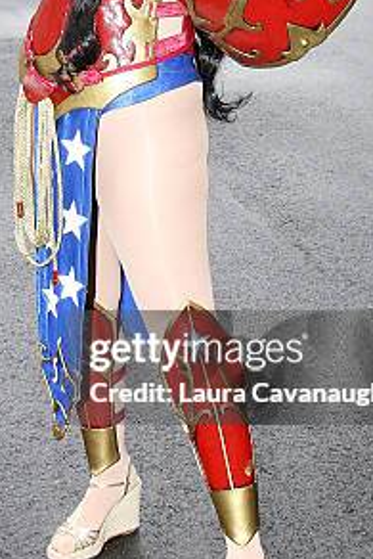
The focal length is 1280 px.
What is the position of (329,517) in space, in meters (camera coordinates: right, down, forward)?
(0.34, 0.57, 3.15)

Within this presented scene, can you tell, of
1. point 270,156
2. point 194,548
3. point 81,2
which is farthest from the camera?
point 270,156

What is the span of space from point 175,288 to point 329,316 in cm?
183

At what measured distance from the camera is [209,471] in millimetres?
2573

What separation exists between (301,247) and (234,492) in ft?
8.23

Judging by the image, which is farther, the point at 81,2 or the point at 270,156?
the point at 270,156

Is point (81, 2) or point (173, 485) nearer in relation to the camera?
point (81, 2)

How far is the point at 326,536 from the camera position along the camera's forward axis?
3.07m

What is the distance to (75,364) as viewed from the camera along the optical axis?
2735 mm

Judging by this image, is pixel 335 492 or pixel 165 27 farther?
pixel 335 492

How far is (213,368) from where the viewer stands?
2.56m

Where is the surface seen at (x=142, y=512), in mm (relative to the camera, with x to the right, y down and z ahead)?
(-109, 569, 3215)

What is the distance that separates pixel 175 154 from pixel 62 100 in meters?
0.26

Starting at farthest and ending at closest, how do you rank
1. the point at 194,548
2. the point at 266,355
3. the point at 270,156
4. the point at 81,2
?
the point at 270,156
the point at 266,355
the point at 194,548
the point at 81,2

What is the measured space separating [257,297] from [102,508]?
5.32 ft

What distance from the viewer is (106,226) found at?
2.61 metres

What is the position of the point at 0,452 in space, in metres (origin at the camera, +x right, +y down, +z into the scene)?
(-0.50, 0.46, 3.50)

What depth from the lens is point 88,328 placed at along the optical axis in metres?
2.80

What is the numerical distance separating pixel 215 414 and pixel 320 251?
8.03 ft

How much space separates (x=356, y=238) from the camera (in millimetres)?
5076

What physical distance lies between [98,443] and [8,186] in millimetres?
3122

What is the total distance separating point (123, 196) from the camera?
2.48 m

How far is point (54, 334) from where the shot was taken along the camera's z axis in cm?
275
